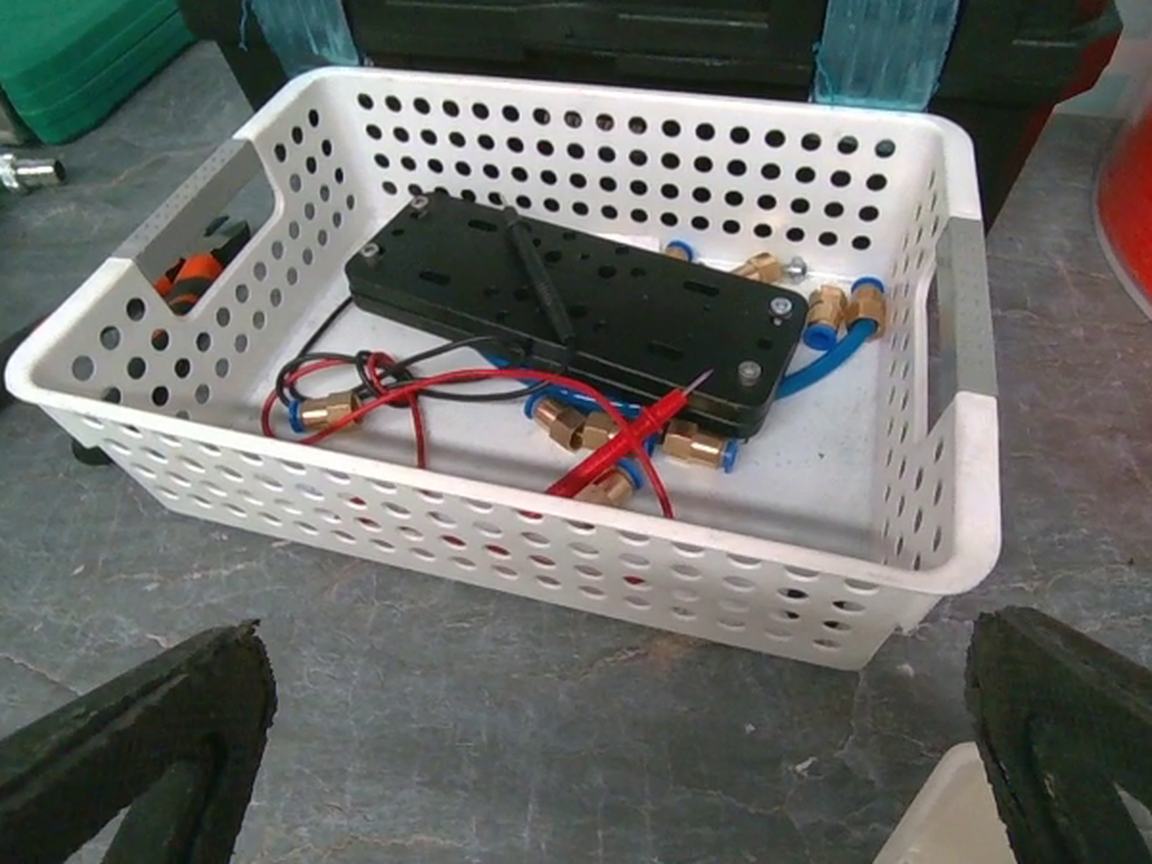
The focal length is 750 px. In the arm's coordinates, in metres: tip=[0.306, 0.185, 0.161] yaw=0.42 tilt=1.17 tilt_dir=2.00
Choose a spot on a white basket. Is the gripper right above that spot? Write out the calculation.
White basket: at (558, 520)
Going straight down, the gripper lands at: (621, 859)
Error right in the picture ≈ -0.014 m
Error up in the picture ≈ 0.067 m
Picture right, in the arm's axes = (cos(yaw), sin(yaw)) = (cos(0.42), sin(0.42)) = (0.913, 0.408)
Picture up, in the arm's axes = (-sin(yaw), cos(yaw)) = (-0.408, 0.913)
Move = error right * picture right + error up * picture up = -0.014 * (0.913, 0.408) + 0.067 * (-0.408, 0.913) = (-0.040, 0.055) m
New position = tip + move = (0.306, 0.185) + (-0.040, 0.055) = (0.266, 0.240) m
Distance to move = sqrt((-0.040)^2 + 0.055^2) = 0.068 m
Lined up (within 0.02 m)? 0.068 >= 0.02, so no
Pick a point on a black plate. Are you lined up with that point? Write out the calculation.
Black plate: at (577, 299)
Going straight down, the gripper lands at: (621, 859)
Error right in the picture ≈ -0.014 m
Error up in the picture ≈ 0.198 m
Picture right, in the arm's axes = (cos(yaw), sin(yaw)) = (cos(0.42), sin(0.42)) = (0.913, 0.408)
Picture up, in the arm's axes = (-sin(yaw), cos(yaw)) = (-0.408, 0.913)
Move = error right * picture right + error up * picture up = -0.014 * (0.913, 0.408) + 0.198 * (-0.408, 0.913) = (-0.094, 0.175) m
New position = tip + move = (0.306, 0.185) + (-0.094, 0.175) = (0.212, 0.360) m
Distance to move = sqrt((-0.094)^2 + 0.175^2) = 0.199 m
Lined up (within 0.02 m)? 0.199 >= 0.02, so no
